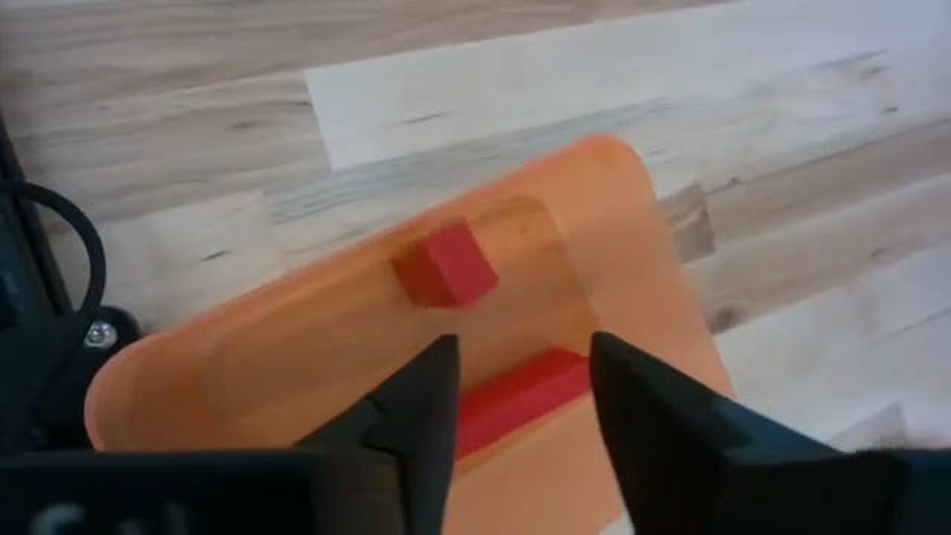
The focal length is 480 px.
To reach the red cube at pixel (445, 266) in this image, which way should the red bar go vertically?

up

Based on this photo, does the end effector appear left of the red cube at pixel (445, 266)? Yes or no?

No

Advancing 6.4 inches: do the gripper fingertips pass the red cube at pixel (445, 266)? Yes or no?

Yes

